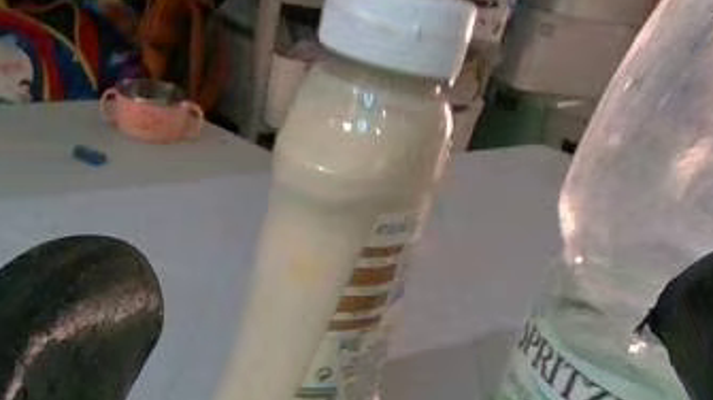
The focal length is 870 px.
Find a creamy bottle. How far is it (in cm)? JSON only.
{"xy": [350, 250], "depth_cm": 21.8}
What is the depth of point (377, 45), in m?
0.202
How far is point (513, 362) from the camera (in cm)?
18.9
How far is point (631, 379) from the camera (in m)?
0.157
